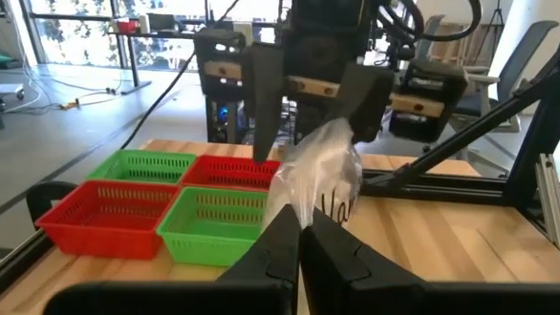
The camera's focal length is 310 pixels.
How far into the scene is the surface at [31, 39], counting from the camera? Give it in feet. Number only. 14
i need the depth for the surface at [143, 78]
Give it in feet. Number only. 14
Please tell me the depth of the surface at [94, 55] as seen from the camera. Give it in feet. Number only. 14
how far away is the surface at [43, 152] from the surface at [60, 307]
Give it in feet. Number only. 10
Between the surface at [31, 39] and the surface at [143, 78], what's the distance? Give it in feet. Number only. 5
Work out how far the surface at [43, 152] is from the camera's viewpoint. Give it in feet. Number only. 8
